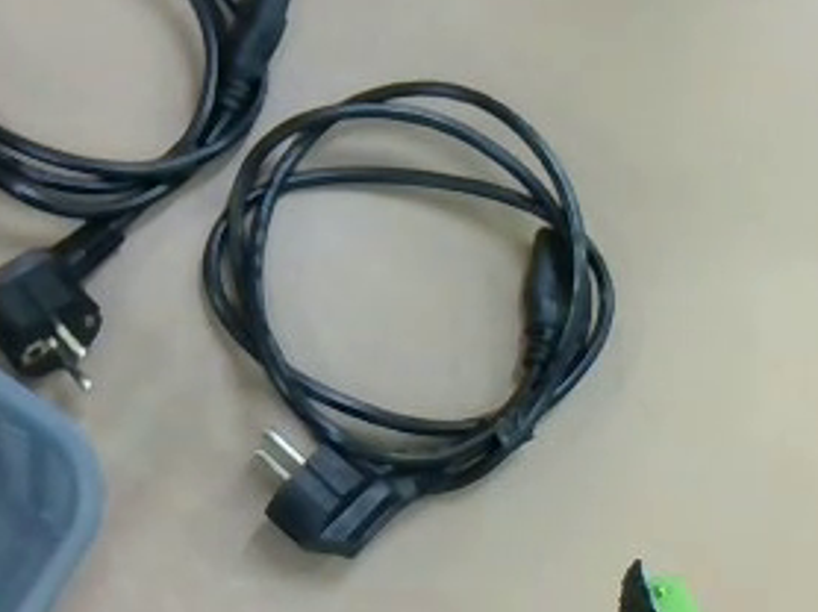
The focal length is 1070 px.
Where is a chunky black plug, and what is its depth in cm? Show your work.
Location: (328, 507)
Opposite edges: (308, 547), (342, 457)
Apparent size = sqrt((342 - 308)**2 + (547 - 457)**2) = 96 px
Real size ~ 3.4 cm
Distance from the camera = focal length * real size / apparent size = 1070 * 3.4 / 96 = 37.9 cm
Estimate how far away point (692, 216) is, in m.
0.467
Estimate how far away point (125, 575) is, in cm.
37.0
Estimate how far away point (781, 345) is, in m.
0.459
